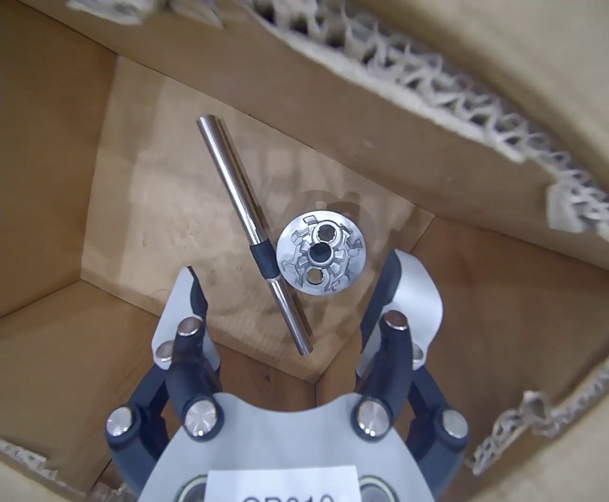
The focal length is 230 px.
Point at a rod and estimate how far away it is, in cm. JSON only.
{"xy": [216, 136], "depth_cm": 17.4}
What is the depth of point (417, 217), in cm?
19.8
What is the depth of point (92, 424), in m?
0.15
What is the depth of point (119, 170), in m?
0.20
